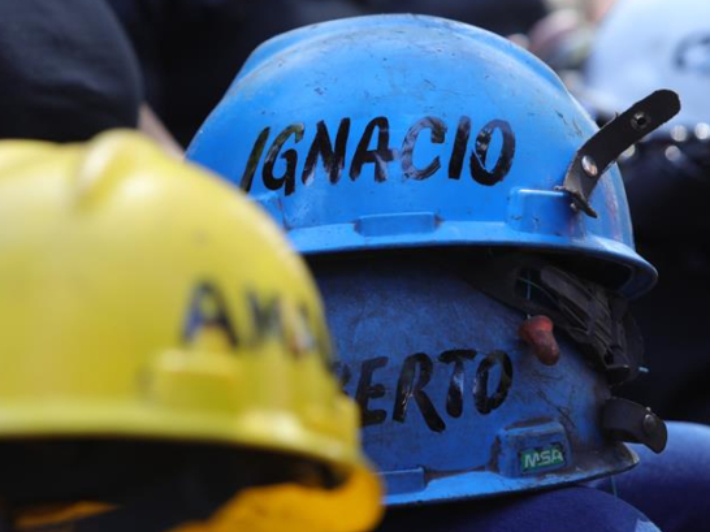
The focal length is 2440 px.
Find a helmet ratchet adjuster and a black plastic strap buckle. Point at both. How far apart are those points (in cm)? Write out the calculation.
Helmet ratchet adjuster: pixel (567, 310), depth ≈ 138.9 cm
Black plastic strap buckle: pixel (615, 145), depth ≈ 141.3 cm
Gap in the image plane ≈ 10.0 cm
Depth gap = 141.3 - 138.9 = 2.4 cm
Straight-line distance = √(gap in the image plane² + depth gap²) = √(10.0² + 2.4²) = 10.3 cm
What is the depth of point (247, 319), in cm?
108.4
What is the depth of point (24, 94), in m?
1.514
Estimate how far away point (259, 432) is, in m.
1.066
